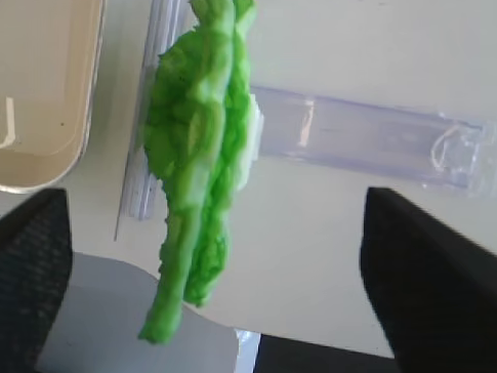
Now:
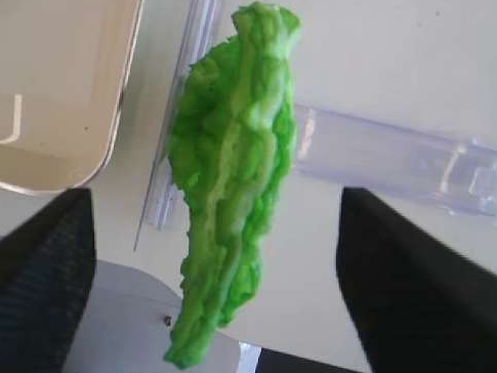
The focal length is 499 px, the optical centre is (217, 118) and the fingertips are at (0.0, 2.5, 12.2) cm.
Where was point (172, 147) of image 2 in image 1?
[147, 137]
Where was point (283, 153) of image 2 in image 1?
[238, 126]
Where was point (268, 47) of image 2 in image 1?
[215, 24]
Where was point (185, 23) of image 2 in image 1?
[150, 14]
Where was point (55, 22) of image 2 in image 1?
[24, 21]
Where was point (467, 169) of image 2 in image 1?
[436, 142]
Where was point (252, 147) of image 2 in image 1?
[207, 122]
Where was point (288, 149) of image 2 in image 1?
[243, 122]
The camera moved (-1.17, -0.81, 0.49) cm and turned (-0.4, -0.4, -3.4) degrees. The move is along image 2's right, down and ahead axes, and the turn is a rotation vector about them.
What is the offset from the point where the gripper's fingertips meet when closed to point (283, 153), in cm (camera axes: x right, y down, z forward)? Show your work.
Same point in image 1: (238, 126)
Lens distortion: small
Corrected for the turn = (238, 126) rotated by (0.4, 0.4, 3.4) degrees = (241, 124)
Parallax in x = 241 - 283 = -42 px
Pixels from centre = 241 - 217 = 24 px
Depth = (focal length * move right - pixels from centre * move ahead) / parallax = (499 * (-1.17) - 24 * 0.49) / (-42) = (-583.83 - 11.76) / (-42) = -595.59 / (-42) = 14.2 cm
Right of the camera = (x - centre x) * depth / focal length = (283 - 217) * 14.2 / 499 = 1.9 cm
Down from the camera = (y - centre y) * depth / focal length = (153 - 118) * 14.2 / 499 = 1.0 cm
From the fingertips = (right, down, depth) - fingertips = (1.9, 1.0, 14.2) - (0.0, 2.5, 12.2) = (1.9, -1.5, 2.0) cm
Between the fingers? no
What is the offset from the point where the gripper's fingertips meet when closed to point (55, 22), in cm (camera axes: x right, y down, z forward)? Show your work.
Same point in image 1: (24, 21)
Lens distortion: small
Corrected for the turn = (24, 21) rotated by (0.4, 0.4, 3.4) degrees = (34, 6)
Parallax in x = 34 - 55 = -21 px
Pixels from centre = 34 - 217 = -183 px
Depth = (focal length * move right - pixels from centre * move ahead) / parallax = (499 * (-1.17) - (-183) * 0.49) / (-21) = (-583.83 - (-89.67)) / (-21) = -494.16 / (-21) = 23.5 cm
Right of the camera = (x - centre x) * depth / focal length = (55 - 217) * 23.5 / 499 = -7.6 cm
Down from the camera = (y - centre y) * depth / focal length = (22 - 118) * 23.5 / 499 = -4.5 cm
From the fingertips = (right, down, depth) - fingertips = (-7.6, -4.5, 23.5) - (0.0, 2.5, 12.2) = (-7.6, -7.0, 11.3) cm
Between the fingers? no
